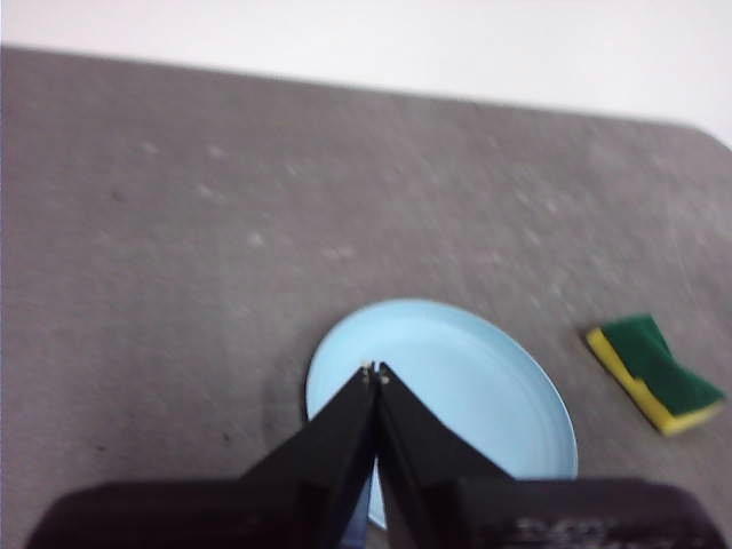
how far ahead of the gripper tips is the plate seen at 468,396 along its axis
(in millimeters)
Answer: 240 millimeters.
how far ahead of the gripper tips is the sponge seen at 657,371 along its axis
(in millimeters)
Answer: 272 millimeters.
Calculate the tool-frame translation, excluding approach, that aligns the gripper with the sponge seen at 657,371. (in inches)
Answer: Right by 9.4 inches / down by 6.3 inches.
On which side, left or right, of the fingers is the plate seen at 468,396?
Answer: Right.
